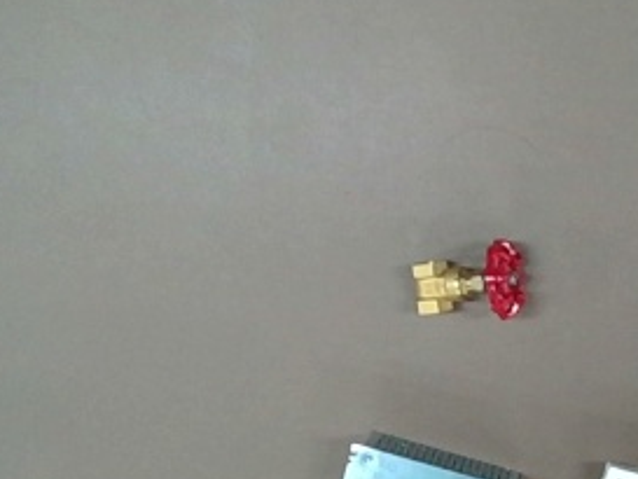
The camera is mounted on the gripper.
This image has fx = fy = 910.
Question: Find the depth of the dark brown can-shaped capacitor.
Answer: not visible

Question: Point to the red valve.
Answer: (475, 281)

